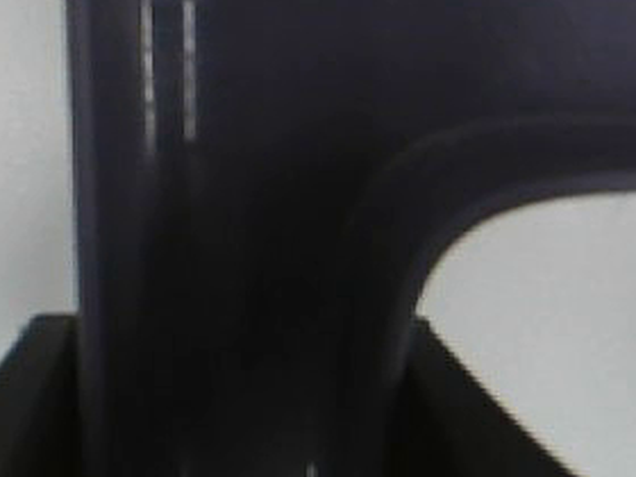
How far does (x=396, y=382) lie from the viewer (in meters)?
0.109

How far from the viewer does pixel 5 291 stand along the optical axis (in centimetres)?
19.0

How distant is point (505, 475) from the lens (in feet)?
0.294

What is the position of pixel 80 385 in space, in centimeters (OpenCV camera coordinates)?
(-2.4, 1.5, 11.2)

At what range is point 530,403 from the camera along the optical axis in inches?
8.12

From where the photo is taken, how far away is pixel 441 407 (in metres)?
0.099

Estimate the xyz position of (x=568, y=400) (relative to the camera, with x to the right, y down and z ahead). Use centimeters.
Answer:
(4.4, 2.8, 20.7)

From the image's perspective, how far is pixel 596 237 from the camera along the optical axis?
0.203 metres

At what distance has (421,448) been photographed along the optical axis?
101 millimetres

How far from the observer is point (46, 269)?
0.190 m

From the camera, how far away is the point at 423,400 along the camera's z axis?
0.101 m
